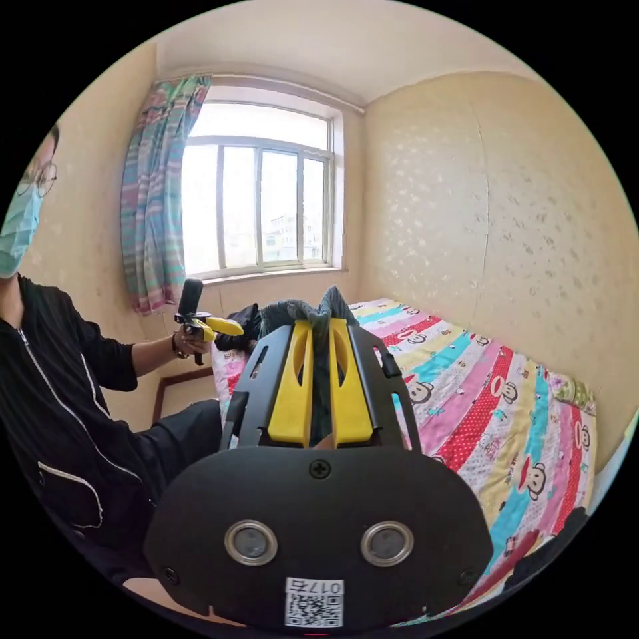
What distance is the spot at x=397, y=306 from the camera at? Round it. Answer in a sentence. -> The distance from the camera to the spot at x=397, y=306 is 1.6 m.
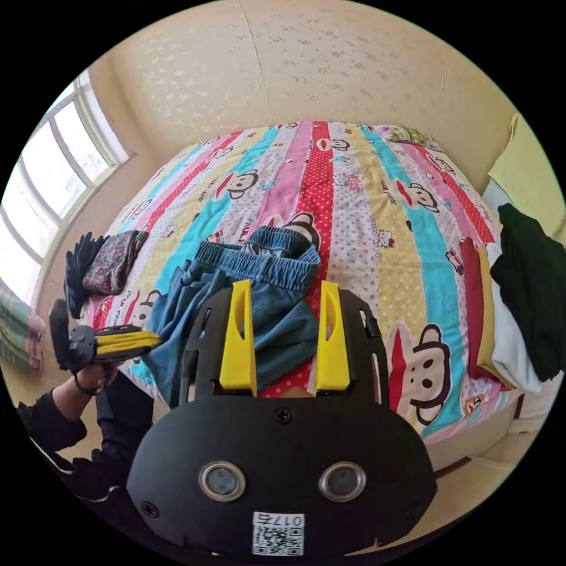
What distance is the spot at x=158, y=184 from the camera at? Round it. Answer in a sentence. -> The distance from the camera to the spot at x=158, y=184 is 0.8 m.
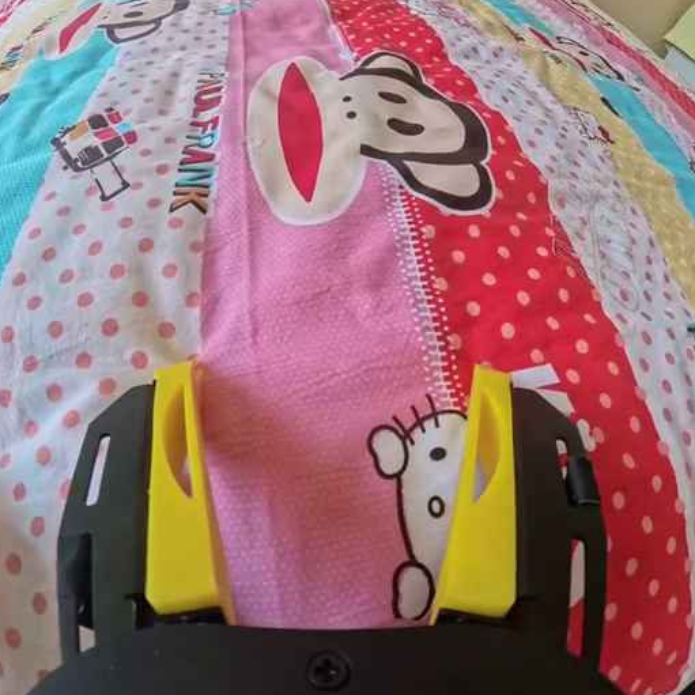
What distance is the spot at x=472, y=241 from the camera at? Round it. Answer in a sentence. -> The distance from the camera to the spot at x=472, y=241 is 0.2 m.
